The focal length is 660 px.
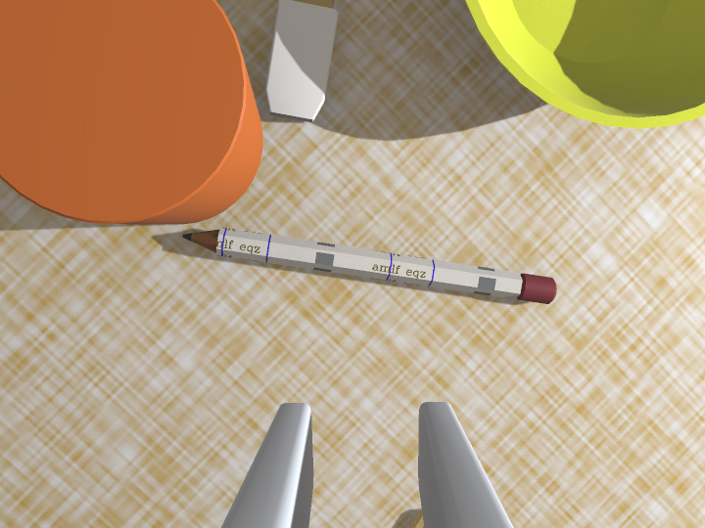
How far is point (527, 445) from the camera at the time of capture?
21.4 cm

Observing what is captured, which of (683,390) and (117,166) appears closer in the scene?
(117,166)

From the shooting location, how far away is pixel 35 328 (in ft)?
0.648

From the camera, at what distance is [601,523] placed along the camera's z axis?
21.8 cm

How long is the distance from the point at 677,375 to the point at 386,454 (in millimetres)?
100

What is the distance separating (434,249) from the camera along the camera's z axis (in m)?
0.208

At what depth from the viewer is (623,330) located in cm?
21.5

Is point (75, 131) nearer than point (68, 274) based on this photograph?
Yes

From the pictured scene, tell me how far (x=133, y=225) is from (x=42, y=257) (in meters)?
0.028

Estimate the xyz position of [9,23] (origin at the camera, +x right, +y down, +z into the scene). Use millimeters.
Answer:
(-62, -43, 119)

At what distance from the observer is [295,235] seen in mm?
203

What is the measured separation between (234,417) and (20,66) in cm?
12.1

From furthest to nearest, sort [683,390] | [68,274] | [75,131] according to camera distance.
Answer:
[683,390] → [68,274] → [75,131]

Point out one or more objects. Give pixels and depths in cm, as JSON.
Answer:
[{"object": "pencil", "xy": [376, 264], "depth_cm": 19.8}, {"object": "plug", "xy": [301, 58], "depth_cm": 19.2}, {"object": "cylinder", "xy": [125, 110], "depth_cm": 12.2}]

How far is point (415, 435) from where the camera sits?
8.29 inches

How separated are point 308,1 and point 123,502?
6.36 inches

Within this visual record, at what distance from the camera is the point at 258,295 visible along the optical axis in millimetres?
203

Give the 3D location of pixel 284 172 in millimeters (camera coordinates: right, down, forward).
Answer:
(-21, -28, 202)
